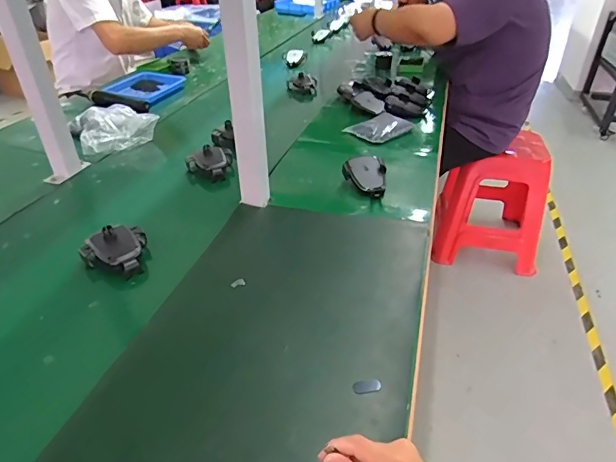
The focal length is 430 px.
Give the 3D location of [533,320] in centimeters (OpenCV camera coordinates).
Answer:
(75.1, 29.7, 145.5)

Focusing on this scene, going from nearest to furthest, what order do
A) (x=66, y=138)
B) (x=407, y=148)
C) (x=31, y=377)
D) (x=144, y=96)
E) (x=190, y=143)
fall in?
(x=31, y=377)
(x=66, y=138)
(x=407, y=148)
(x=144, y=96)
(x=190, y=143)

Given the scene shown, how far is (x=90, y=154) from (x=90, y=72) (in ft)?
2.07

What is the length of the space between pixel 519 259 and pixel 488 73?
68.4 cm

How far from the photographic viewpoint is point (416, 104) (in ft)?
3.68

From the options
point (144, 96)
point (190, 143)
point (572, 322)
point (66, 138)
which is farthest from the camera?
point (190, 143)

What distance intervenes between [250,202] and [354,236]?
0.20 metres

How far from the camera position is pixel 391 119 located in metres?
1.03

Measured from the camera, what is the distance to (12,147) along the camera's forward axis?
957 mm

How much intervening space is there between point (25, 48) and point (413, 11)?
885mm

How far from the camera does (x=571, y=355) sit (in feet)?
4.42

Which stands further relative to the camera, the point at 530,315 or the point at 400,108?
the point at 530,315

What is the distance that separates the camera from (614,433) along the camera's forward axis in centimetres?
114.8

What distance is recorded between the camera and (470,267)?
1.59 m

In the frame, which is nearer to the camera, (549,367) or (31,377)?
(31,377)

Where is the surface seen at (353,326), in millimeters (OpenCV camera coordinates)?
(60, 126, 577)

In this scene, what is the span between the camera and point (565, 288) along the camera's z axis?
61.27 inches

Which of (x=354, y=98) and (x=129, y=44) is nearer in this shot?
(x=354, y=98)

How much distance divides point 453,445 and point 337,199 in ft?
3.13

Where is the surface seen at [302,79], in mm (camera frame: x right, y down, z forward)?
(-17, -448, 1267)

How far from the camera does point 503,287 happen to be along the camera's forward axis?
5.094 ft

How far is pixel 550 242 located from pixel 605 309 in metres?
0.32

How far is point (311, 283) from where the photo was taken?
634mm
